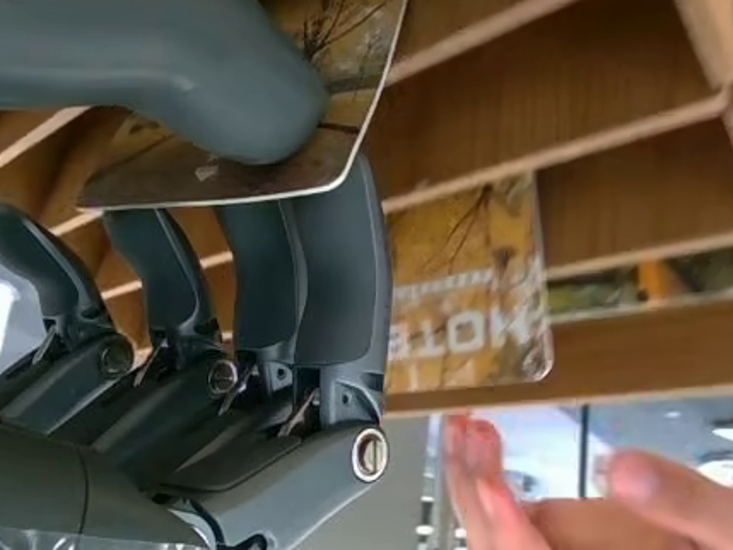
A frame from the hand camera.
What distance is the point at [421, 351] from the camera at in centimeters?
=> 16.8 cm.
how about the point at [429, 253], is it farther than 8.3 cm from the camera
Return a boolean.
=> True
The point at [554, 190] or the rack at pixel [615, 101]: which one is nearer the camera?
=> The rack at pixel [615, 101].
